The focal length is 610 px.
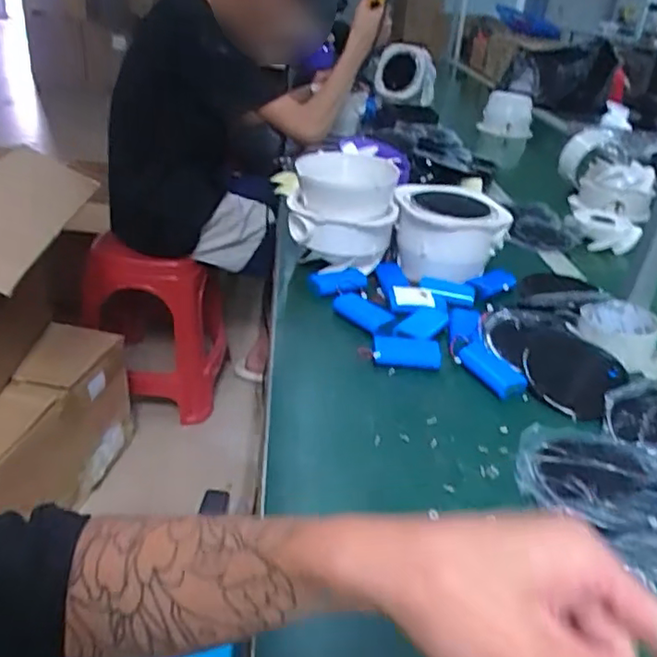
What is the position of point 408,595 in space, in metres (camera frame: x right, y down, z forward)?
(0.032, 0.103, 0.243)

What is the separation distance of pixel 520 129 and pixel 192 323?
116.4 cm

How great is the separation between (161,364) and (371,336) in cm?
109.8

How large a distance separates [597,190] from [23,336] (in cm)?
120.3

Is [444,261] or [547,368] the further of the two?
[444,261]

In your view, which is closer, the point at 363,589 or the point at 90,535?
the point at 363,589

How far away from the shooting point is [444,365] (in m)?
0.628

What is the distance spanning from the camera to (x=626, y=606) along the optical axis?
0.238 meters

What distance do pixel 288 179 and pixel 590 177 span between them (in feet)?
2.059

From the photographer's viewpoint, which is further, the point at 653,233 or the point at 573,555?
the point at 653,233

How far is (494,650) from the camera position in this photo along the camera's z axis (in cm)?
22.9

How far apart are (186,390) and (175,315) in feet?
0.694

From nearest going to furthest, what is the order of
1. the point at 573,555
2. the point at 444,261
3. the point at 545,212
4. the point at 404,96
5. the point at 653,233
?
the point at 573,555, the point at 653,233, the point at 444,261, the point at 545,212, the point at 404,96

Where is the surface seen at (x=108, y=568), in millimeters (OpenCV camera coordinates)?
(-112, 122, 323)

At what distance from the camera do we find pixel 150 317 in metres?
1.589

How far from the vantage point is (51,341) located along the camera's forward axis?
1358 millimetres

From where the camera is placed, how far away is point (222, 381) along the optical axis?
1911 millimetres

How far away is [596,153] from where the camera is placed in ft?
3.978

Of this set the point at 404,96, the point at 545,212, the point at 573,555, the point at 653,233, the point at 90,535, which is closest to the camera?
the point at 573,555

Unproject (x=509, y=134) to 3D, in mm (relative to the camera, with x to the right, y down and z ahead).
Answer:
(571, -612, 1853)

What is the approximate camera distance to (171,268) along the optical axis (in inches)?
59.10

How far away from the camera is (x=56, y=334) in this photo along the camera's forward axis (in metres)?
1.394

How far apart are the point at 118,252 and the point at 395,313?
3.477ft
